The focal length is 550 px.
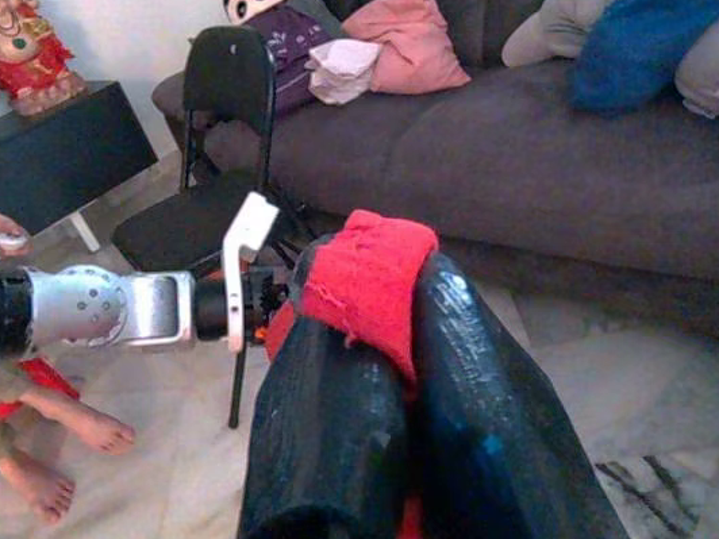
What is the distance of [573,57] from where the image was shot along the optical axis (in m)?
1.006

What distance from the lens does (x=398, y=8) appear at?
1.257 metres

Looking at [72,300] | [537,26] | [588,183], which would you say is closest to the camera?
[72,300]

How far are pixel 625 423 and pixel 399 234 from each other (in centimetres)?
100.1

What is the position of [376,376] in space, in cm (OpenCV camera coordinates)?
(0.2, 1.2, 6.0)

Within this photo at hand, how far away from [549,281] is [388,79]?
60.6cm

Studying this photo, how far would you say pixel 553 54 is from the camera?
107.6 centimetres

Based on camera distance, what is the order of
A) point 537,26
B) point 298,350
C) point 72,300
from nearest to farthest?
point 298,350 → point 72,300 → point 537,26

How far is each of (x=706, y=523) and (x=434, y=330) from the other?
98.0 cm

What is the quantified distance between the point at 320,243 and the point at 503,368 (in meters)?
0.028

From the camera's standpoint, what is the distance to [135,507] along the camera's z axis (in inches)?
43.46

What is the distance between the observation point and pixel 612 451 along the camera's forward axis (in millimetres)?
911

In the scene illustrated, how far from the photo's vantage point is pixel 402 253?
72mm

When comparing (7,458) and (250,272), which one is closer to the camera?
(250,272)

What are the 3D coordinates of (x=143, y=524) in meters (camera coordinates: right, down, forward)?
(-0.427, 0.505, 1.061)

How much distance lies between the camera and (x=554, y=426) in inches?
2.45

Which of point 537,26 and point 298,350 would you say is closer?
point 298,350

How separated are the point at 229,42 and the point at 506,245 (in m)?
0.615

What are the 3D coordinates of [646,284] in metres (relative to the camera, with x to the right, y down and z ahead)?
(0.433, 0.023, 0.842)

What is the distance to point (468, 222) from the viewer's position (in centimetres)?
88.8

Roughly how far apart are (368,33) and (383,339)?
1.354m

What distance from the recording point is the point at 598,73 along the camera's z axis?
83.0 centimetres

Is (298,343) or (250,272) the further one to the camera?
(250,272)
